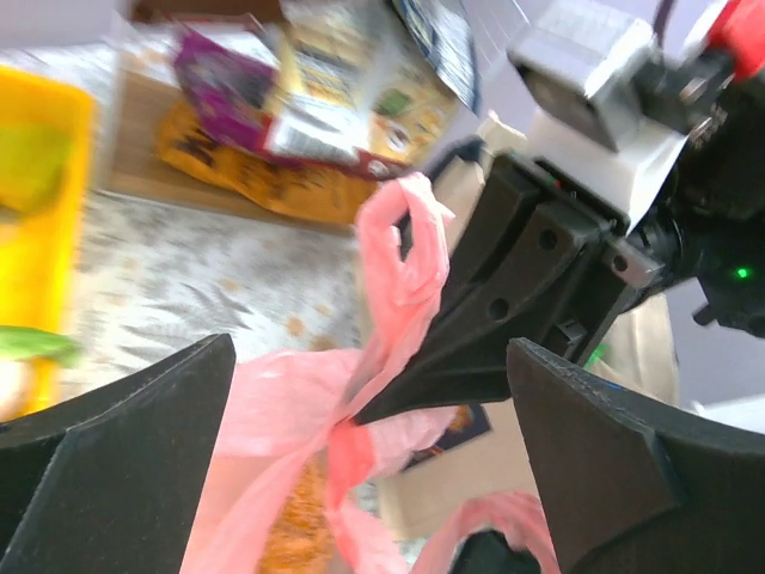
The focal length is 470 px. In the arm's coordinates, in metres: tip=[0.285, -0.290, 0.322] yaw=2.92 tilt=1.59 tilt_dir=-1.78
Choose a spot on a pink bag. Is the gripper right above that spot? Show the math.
Pink bag: pixel (293, 401)
Spot straight below the gripper: (159, 541)
Error right in the image ~ 0.019 m
Error up in the image ~ 0.036 m
Image right, in the arm's axes = (cos(yaw), sin(yaw)) = (cos(2.92), sin(2.92)) = (-0.976, 0.220)
Image up, in the arm's axes = (-sin(yaw), cos(yaw)) = (-0.220, -0.976)
Move = error right * image right + error up * image up = 0.019 * (-0.976, 0.220) + 0.036 * (-0.220, -0.976) = (-0.026, -0.031) m
Goal = tip + move = (0.285, -0.290) + (-0.026, -0.031) = (0.259, -0.321) m
Length of the move = sqrt((-0.026)**2 + (-0.031)**2) = 0.040 m
Lined up (within 0.02 m)? 0.040 >= 0.02, so no
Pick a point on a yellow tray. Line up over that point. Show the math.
Yellow tray: pixel (38, 256)
Spot straight below the gripper: (159, 541)
Error right in the image ~ -0.164 m
Error up in the image ~ 0.196 m
Image right, in the arm's axes = (cos(yaw), sin(yaw)) = (cos(2.92), sin(2.92)) = (-0.976, 0.220)
Image up, in the arm's axes = (-sin(yaw), cos(yaw)) = (-0.220, -0.976)
Move = error right * image right + error up * image up = -0.164 * (-0.976, 0.220) + 0.196 * (-0.220, -0.976) = (0.117, -0.227) m
Goal = tip + move = (0.285, -0.290) + (0.117, -0.227) = (0.402, -0.517) m
Length of the move = sqrt(0.117**2 + (-0.227)**2) = 0.255 m
Lined up before moving (within 0.02 m)? 0.255 >= 0.02, so no
